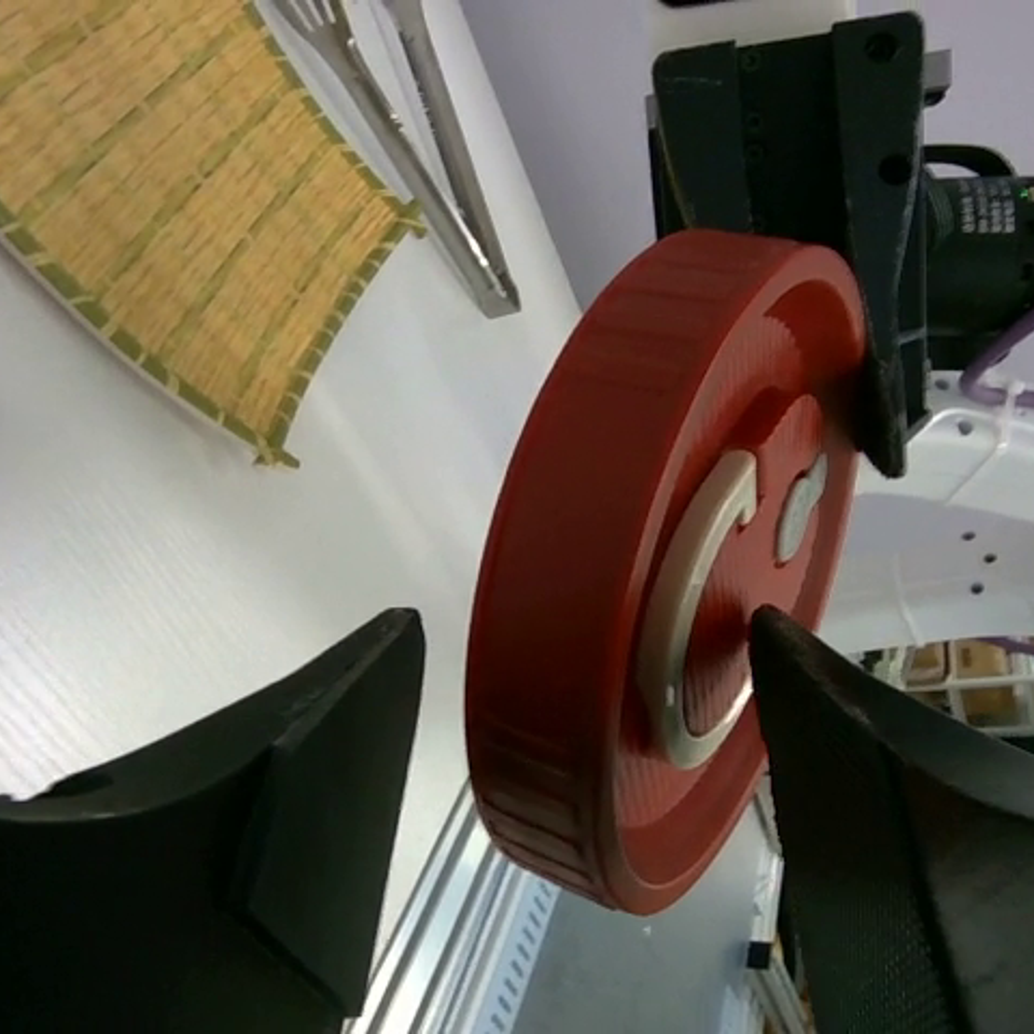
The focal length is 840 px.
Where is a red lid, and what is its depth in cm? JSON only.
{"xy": [707, 367], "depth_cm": 9.9}
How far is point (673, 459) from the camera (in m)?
0.10
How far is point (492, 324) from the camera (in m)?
0.62
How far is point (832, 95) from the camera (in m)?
0.21
